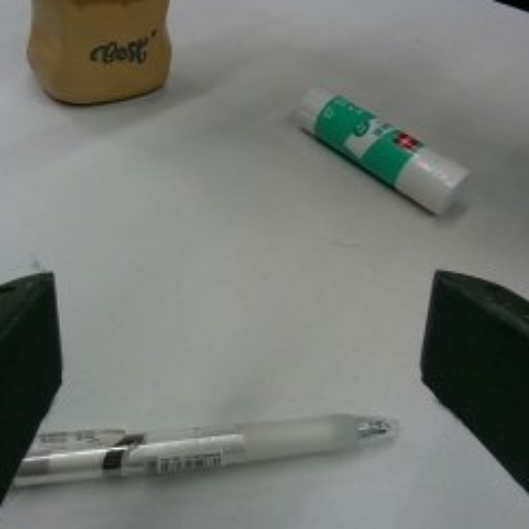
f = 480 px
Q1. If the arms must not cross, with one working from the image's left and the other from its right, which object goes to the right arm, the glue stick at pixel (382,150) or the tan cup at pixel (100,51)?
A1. The glue stick.

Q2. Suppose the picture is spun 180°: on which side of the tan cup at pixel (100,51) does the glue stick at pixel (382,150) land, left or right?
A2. Left.

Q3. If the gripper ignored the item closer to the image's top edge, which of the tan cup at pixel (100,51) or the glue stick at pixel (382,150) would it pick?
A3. The glue stick.

